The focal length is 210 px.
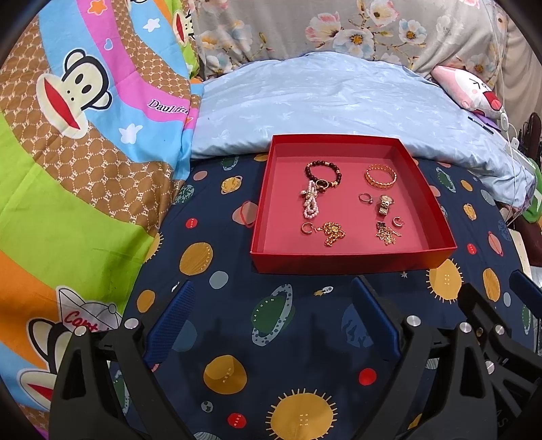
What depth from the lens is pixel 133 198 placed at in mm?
292

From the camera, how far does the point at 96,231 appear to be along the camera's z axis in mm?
217

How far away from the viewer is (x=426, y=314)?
0.174 meters

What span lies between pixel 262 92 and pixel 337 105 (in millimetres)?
241

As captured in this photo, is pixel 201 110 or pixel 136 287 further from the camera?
pixel 201 110

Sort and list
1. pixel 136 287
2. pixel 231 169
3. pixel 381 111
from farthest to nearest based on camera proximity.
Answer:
pixel 381 111 → pixel 231 169 → pixel 136 287

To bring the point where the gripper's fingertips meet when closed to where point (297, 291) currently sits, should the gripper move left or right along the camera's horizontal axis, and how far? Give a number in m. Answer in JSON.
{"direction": "right", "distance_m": 0.030}

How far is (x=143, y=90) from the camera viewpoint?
15.51 inches

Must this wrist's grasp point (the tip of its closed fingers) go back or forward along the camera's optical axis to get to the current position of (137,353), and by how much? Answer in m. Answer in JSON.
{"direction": "back", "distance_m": 0.082}

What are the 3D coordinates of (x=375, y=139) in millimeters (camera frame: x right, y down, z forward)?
(190, -147, 326)

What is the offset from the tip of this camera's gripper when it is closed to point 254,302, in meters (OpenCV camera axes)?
(-0.018, 0.057, 0.089)

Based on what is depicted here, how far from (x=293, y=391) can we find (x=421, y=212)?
0.947 feet

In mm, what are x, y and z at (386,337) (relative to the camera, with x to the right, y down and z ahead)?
(48, 49, 67)

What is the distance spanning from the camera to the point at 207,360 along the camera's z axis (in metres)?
0.179

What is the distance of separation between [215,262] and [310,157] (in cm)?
25.0

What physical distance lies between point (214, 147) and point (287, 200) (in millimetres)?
190

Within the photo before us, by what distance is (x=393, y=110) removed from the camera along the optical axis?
435 millimetres

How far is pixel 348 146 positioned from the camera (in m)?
0.346

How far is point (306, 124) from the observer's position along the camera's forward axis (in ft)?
1.298

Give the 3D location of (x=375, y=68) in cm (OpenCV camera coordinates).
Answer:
(50.8, -73.4, 71.5)

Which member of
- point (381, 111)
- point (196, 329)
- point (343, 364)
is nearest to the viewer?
point (343, 364)

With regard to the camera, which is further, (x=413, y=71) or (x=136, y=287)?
(x=413, y=71)

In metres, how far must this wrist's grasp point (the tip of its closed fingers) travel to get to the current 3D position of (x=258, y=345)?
0.112

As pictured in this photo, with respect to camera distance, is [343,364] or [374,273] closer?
[343,364]

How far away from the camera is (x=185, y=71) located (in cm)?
51.3

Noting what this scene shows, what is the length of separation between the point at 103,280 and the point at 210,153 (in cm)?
30.2

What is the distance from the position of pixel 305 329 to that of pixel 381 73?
103.9cm
